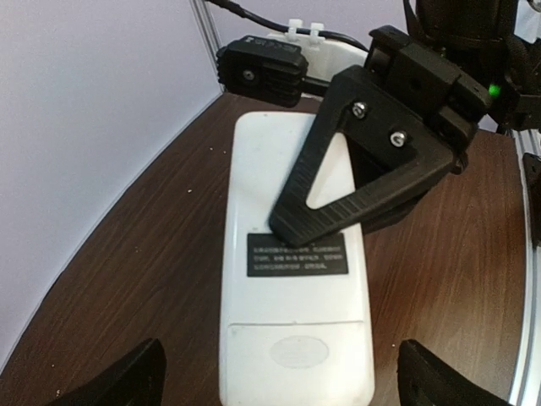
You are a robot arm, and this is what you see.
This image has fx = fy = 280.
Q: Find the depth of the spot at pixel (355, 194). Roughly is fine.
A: 10 centimetres
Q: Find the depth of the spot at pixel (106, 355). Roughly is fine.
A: 32 centimetres
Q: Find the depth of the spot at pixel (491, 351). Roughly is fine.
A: 23 centimetres
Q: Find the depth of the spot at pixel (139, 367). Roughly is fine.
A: 8 centimetres
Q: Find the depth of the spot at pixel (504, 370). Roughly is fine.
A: 21 centimetres
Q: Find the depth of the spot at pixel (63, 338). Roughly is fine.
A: 34 centimetres
